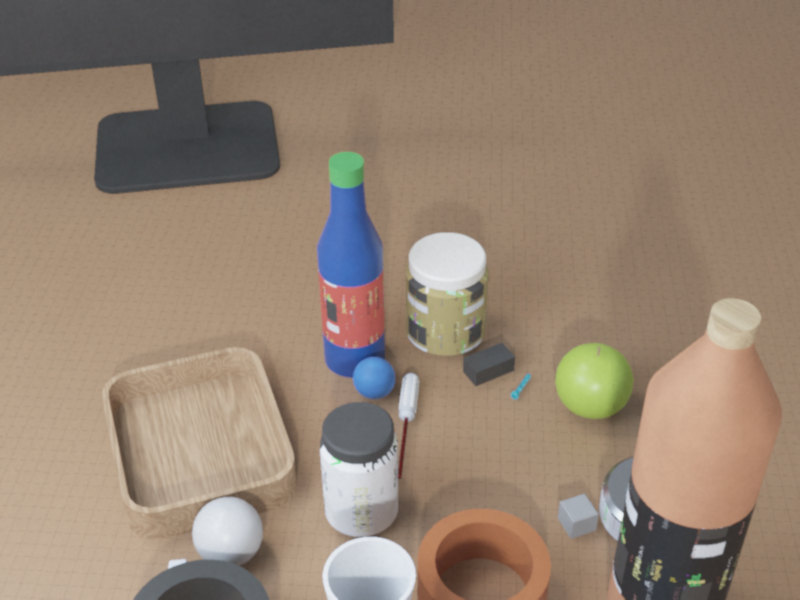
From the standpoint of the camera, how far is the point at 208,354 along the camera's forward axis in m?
1.080

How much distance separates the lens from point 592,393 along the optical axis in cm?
102.1

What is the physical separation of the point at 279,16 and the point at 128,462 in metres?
0.563

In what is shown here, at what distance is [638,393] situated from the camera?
1.087m

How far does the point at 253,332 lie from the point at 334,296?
148 millimetres

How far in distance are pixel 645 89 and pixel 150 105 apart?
2.137 ft

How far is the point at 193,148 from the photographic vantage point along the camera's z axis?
1.392m

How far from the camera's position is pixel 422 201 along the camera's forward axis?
1323 mm

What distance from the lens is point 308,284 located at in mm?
1212

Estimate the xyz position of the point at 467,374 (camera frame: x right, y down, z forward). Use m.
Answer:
(0.065, 0.072, 1.103)

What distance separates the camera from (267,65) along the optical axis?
5.131ft

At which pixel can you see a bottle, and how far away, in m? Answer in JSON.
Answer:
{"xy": [698, 465], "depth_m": 0.736}

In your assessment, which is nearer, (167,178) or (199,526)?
(199,526)

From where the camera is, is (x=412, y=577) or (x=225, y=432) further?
(x=225, y=432)

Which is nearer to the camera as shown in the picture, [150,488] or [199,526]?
[199,526]

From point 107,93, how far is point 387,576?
2.922 feet

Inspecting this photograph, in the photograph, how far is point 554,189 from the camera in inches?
52.76

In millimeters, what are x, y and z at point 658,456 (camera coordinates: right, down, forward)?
(171, 104, 756)
